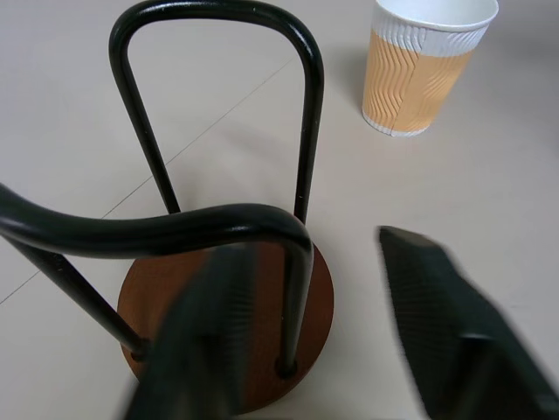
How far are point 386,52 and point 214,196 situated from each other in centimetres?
14.1

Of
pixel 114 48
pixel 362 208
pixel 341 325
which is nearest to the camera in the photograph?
pixel 114 48

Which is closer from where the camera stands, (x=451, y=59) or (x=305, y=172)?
(x=305, y=172)

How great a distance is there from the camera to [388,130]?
258 millimetres

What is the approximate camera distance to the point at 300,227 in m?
0.065

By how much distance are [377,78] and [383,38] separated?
26 millimetres

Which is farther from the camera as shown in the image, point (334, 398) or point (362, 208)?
point (362, 208)

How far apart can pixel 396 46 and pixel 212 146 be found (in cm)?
13.8

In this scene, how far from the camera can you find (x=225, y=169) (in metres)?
0.239

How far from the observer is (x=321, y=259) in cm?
18.7

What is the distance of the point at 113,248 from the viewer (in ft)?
0.180

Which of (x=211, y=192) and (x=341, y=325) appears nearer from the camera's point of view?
(x=341, y=325)

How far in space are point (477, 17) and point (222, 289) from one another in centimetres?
22.7

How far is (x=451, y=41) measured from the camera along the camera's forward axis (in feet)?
0.633

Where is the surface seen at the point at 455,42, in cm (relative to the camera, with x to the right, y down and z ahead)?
(10.0, -9.6, 19.4)

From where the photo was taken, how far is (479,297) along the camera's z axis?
6.8 centimetres

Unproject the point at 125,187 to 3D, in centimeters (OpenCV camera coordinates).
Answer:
(-10.4, -1.6, 23.0)

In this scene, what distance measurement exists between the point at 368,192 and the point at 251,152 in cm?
8.7

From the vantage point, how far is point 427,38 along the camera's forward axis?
193 mm

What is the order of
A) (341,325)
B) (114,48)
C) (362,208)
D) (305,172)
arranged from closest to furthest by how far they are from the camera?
(114,48), (305,172), (341,325), (362,208)

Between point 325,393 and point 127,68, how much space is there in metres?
0.149

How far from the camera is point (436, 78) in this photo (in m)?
0.214

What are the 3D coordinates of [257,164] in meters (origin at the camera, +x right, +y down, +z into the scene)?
(-0.016, -0.033, 0.242)
